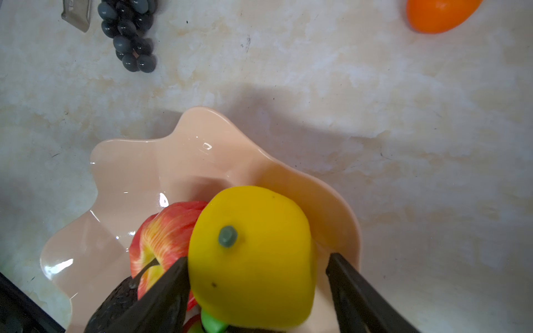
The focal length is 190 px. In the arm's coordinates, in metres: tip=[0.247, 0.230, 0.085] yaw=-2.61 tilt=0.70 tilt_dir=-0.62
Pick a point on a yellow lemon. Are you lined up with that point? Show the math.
Yellow lemon: pixel (250, 259)
Going straight down, the gripper lands at: (256, 264)
Error right in the image ~ 0.002 m
Error up in the image ~ 0.006 m
Image right, in the arm's axes = (cos(yaw), sin(yaw)) = (cos(-2.61), sin(-2.61)) = (-0.862, -0.507)
Image up, in the arm's axes = (-sin(yaw), cos(yaw)) = (0.507, -0.862)
Move = error right * image right + error up * image up = 0.002 * (-0.862, -0.507) + 0.006 * (0.507, -0.862) = (0.001, -0.006) m
Goal = tip + move = (0.247, 0.230) + (0.001, -0.006) = (0.248, 0.224) m
Distance to move = sqrt(0.001**2 + (-0.006)**2) = 0.006 m
Lined up (within 0.02 m)? 0.006 < 0.02, so yes
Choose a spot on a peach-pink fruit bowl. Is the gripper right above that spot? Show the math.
Peach-pink fruit bowl: pixel (144, 173)
Going straight down, the gripper lands at: (256, 264)
Error right in the image ~ -0.113 m
Error up in the image ~ 0.049 m
Image right, in the arm's axes = (cos(yaw), sin(yaw)) = (cos(-2.61), sin(-2.61)) = (-0.862, -0.507)
Image up, in the arm's axes = (-sin(yaw), cos(yaw)) = (0.507, -0.862)
Move = error right * image right + error up * image up = -0.113 * (-0.862, -0.507) + 0.049 * (0.507, -0.862) = (0.122, 0.015) m
Goal = tip + move = (0.247, 0.230) + (0.122, 0.015) = (0.369, 0.245) m
Distance to move = sqrt(0.122**2 + 0.015**2) = 0.123 m
Lined up (within 0.02 m)? 0.123 >= 0.02, so no
